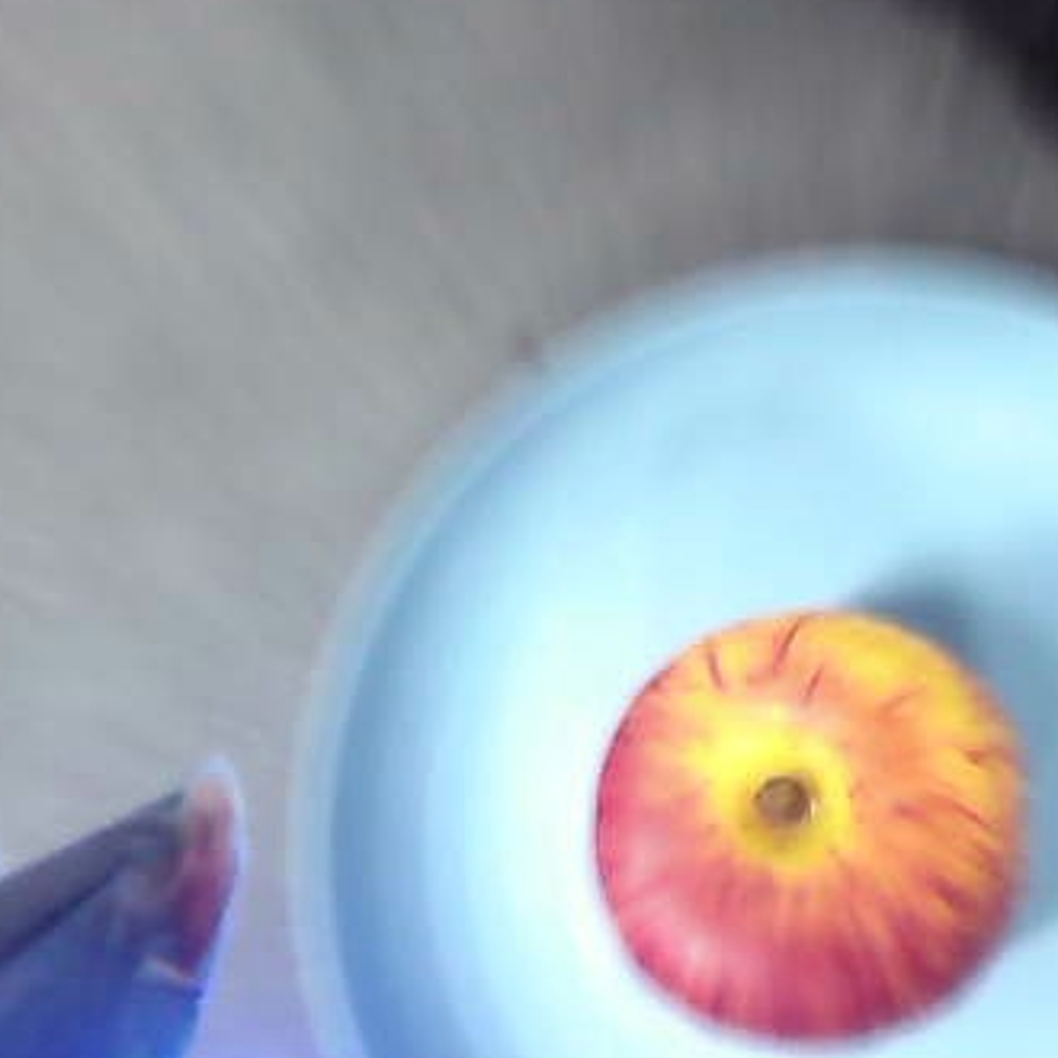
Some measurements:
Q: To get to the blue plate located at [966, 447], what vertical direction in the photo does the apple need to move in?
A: up
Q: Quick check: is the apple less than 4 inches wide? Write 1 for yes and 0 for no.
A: 1
